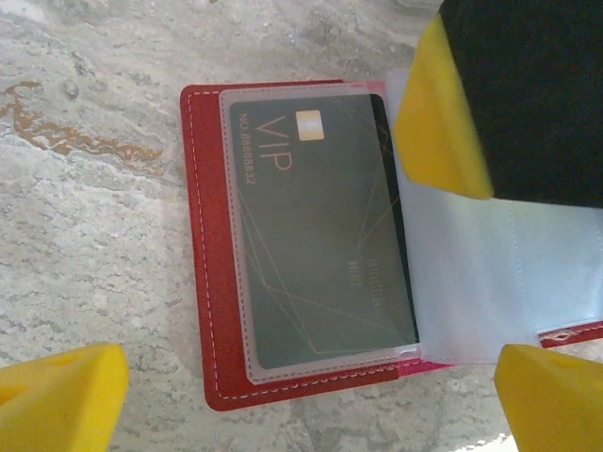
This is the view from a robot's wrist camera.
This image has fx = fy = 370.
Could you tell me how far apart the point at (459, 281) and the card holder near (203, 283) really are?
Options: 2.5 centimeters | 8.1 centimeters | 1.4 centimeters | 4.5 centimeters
8.1 centimeters
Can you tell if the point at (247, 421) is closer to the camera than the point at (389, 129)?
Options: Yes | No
Yes
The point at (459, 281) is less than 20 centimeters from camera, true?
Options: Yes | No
Yes
